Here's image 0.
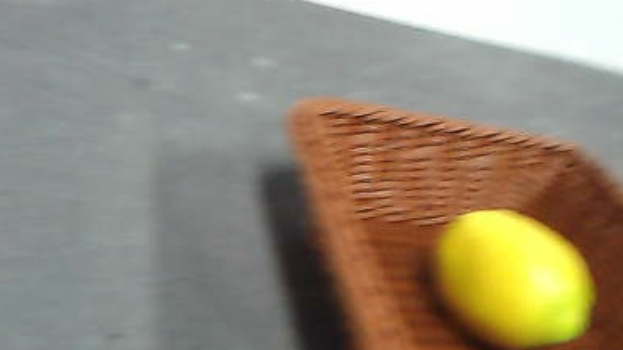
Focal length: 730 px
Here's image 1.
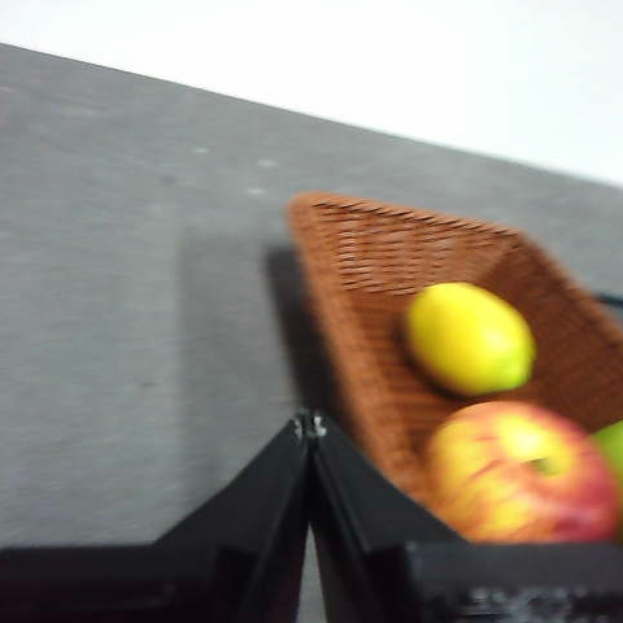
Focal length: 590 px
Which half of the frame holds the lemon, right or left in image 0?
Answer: right
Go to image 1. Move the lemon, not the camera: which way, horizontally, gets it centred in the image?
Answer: left
